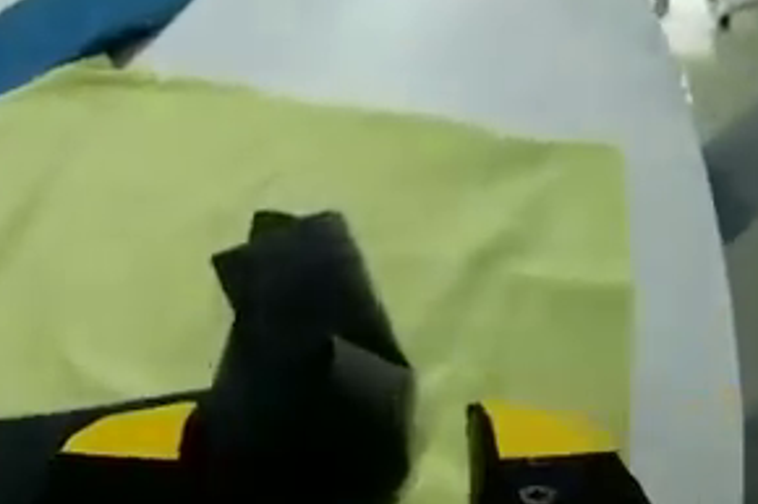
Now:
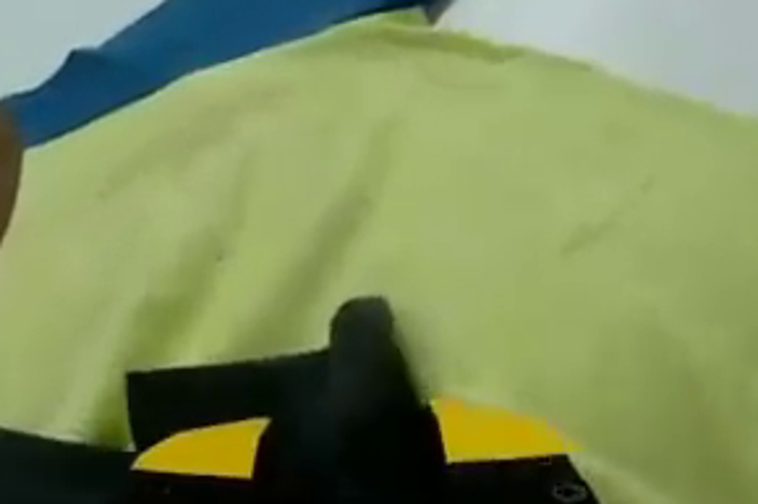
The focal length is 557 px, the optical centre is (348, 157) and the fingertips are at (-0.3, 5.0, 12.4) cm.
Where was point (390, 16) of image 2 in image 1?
[82, 64]
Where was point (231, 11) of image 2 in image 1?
out of view
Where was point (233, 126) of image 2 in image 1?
out of view
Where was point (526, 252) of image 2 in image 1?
[150, 245]
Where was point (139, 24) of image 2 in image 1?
out of view
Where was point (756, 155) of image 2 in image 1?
[400, 148]
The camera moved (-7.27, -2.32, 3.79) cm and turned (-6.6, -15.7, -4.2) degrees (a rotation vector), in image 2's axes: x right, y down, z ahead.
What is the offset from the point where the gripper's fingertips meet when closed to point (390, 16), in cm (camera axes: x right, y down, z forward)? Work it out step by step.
In image 1: (82, 64)
Lens distortion: too large to triangulate
Estimated depth ≈ 23.0 cm
Right of the camera = (x − centre x) × depth ÷ focal length = (390 − 348) × 23.0 ÷ 557 = 1.7 cm
Down from the camera = (y − centre y) × depth ÷ focal length = (16 − 157) × 23.0 ÷ 557 = -5.8 cm
From the fingertips = (right, down, depth) − fingertips = (1.7, -5.8, 23.0) − (-0.3, 5.0, 12.4) = (2.0, -10.8, 10.6) cm
Between the fingers? no
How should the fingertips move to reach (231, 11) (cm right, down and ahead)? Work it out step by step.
In image 1: out of view, so can't triangulate
Estimated depth ≈ 26.1 cm
Right of the camera ≈ -5.7 cm
Down from the camera ≈ -7.1 cm
From the fingertips = (right, down, depth) − fingertips = (-5.7, -7.1, 26.1) − (-0.3, 5.0, 12.4) = (-5.4, -12.1, 13.7) cm
Between the fingers? no
